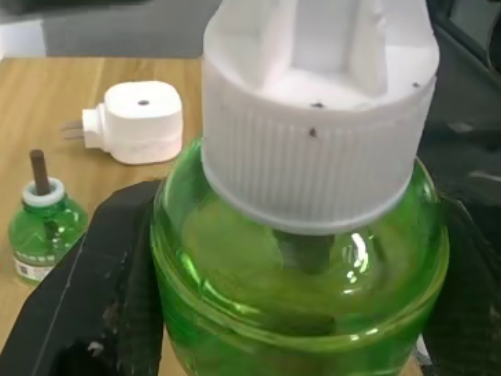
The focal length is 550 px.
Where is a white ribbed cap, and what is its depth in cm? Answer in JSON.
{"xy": [321, 56], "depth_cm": 5.7}
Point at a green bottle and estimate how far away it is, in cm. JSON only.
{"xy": [47, 227], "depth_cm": 28.7}
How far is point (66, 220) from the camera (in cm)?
29.2
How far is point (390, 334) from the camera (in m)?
0.068
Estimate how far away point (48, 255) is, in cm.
29.1
